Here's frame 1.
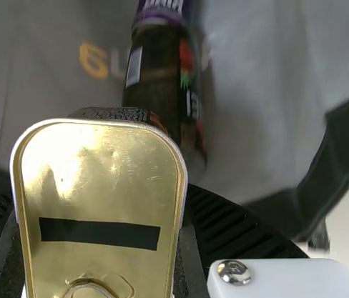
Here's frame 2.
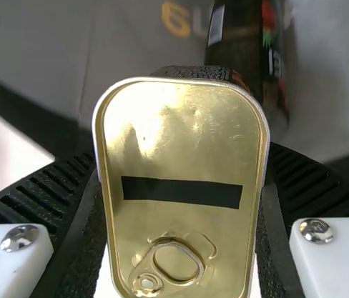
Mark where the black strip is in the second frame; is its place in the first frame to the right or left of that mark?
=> left
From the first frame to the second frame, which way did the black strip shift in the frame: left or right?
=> right
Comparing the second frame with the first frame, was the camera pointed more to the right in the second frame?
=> no
